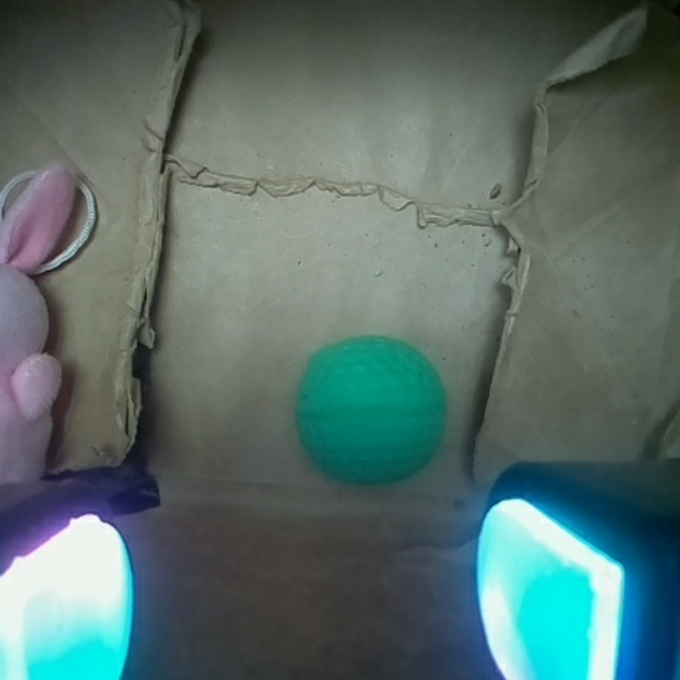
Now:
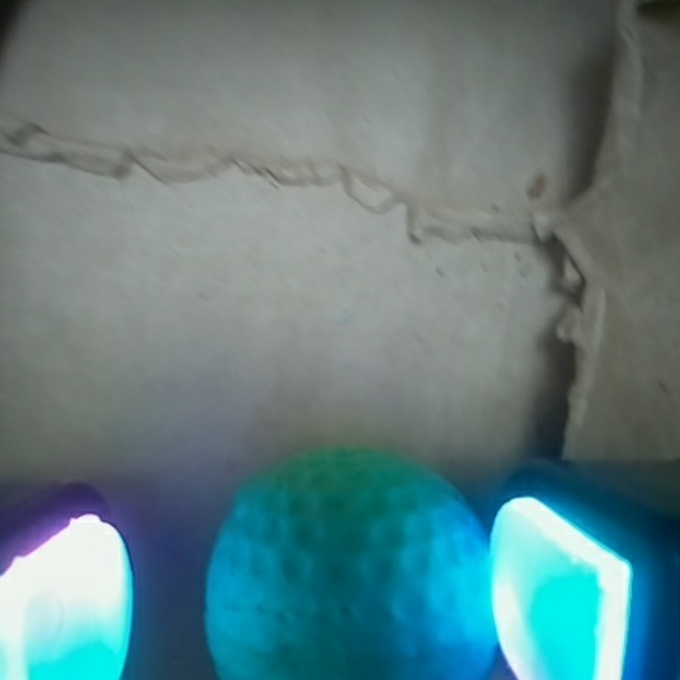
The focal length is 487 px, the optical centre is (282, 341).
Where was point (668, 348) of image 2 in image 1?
[580, 289]
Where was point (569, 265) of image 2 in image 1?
[511, 240]
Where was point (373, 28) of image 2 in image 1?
[396, 99]
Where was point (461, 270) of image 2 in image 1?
[448, 244]
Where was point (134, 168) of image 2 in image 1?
[258, 189]
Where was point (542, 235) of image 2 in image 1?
[496, 222]
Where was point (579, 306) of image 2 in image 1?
[516, 264]
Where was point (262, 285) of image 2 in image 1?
[332, 255]
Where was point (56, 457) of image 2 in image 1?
[220, 352]
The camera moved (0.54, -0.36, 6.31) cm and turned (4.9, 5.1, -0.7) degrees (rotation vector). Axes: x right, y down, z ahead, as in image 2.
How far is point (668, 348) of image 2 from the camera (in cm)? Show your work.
Match in image 1: (580, 289)
Lens distortion: too large to triangulate
Estimated depth ≈ 8.2 cm
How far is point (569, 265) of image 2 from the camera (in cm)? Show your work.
Match in image 1: (511, 240)
Lens distortion: too large to triangulate
Estimated depth ≈ 7.8 cm
